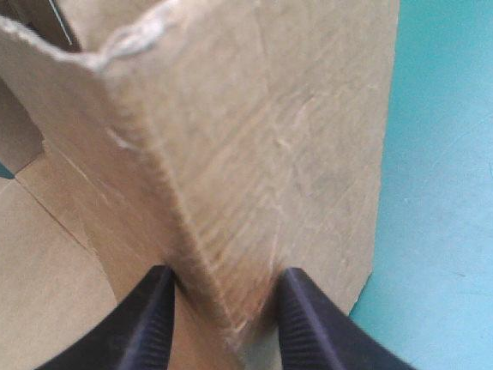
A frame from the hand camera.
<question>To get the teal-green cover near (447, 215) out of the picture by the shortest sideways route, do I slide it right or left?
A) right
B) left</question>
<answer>A</answer>
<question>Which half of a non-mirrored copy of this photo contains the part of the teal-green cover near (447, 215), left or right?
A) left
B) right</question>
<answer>B</answer>
